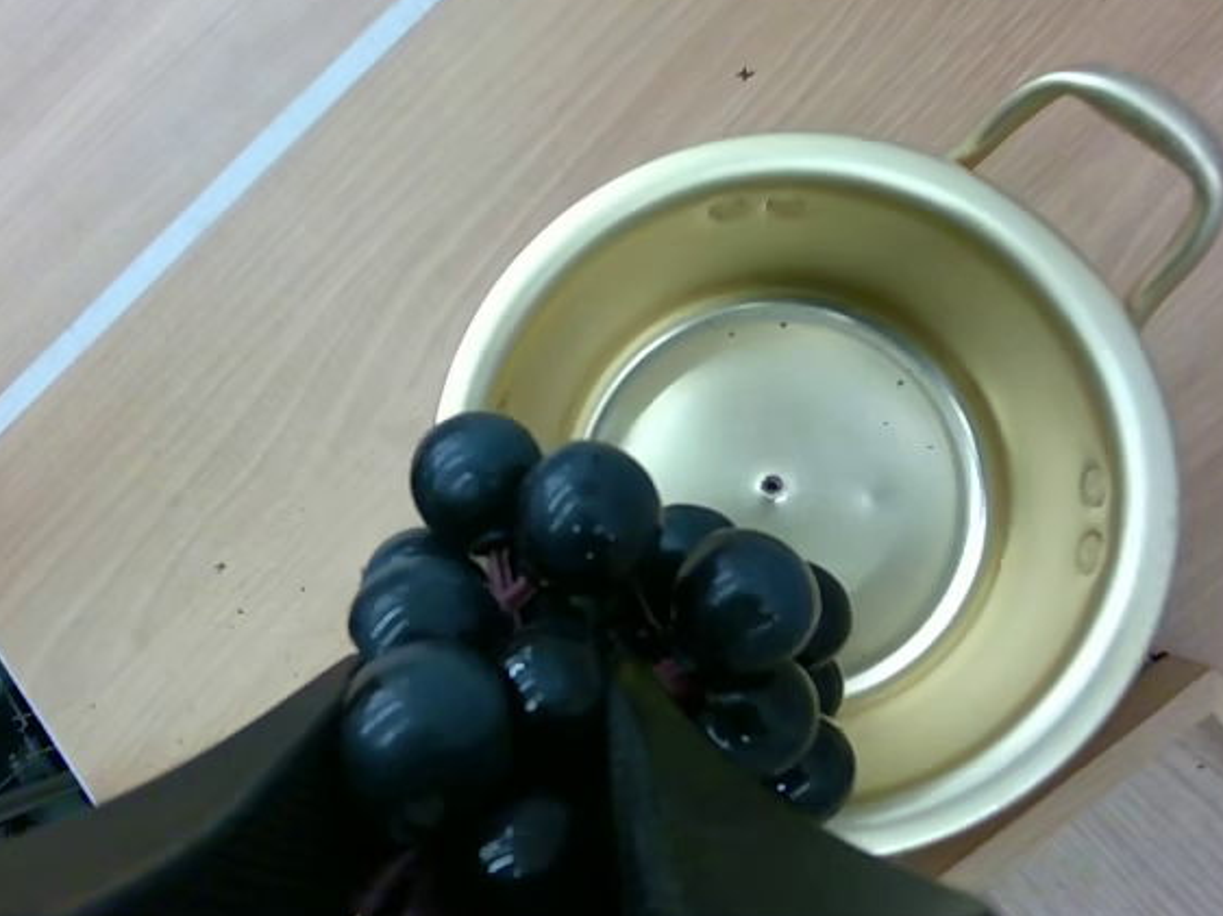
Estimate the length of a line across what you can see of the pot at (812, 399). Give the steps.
Actual span ≈ 14.3 cm
Edges: (702, 145), (1157, 623)
Apparent span = √((1157 - 702)² + (623 - 145)²) = 660 px
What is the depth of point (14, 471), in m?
0.31
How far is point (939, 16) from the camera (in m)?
0.26
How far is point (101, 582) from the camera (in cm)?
30.2
